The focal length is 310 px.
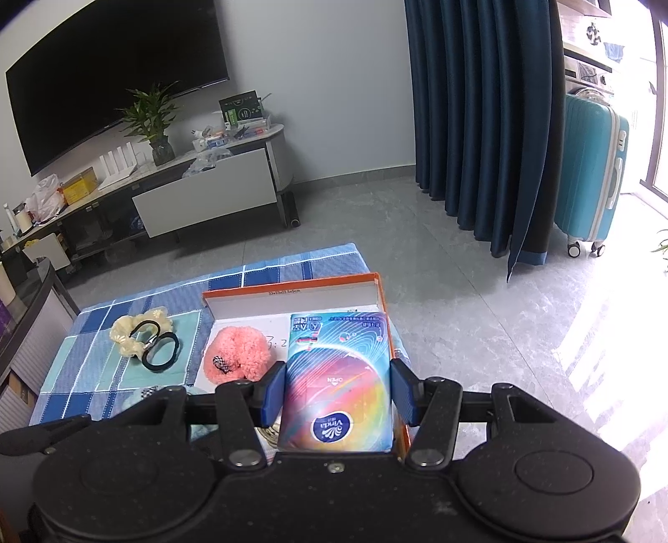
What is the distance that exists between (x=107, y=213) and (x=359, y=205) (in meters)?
1.301

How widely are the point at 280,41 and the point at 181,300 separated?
138.1cm

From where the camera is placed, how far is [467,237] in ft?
3.809

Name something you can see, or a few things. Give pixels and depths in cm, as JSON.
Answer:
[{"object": "box", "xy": [292, 290], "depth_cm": 37.5}]

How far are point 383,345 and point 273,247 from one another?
1.214 meters

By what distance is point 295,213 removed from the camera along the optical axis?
1473mm

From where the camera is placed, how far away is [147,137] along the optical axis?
1.098 metres

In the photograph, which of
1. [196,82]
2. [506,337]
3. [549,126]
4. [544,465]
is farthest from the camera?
[196,82]

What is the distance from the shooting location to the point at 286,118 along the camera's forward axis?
54.78 inches

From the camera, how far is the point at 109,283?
131.1cm

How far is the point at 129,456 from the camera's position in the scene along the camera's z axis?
4.8 cm

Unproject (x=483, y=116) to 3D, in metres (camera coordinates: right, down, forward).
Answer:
(0.495, -0.591, 0.839)

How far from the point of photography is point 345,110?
140.8 centimetres

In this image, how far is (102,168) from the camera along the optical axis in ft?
4.151

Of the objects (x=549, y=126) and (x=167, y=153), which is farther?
(x=167, y=153)

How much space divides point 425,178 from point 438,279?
719mm

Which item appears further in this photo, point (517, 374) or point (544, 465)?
point (517, 374)

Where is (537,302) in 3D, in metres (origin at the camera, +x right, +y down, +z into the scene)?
(0.644, 0.031, 0.843)
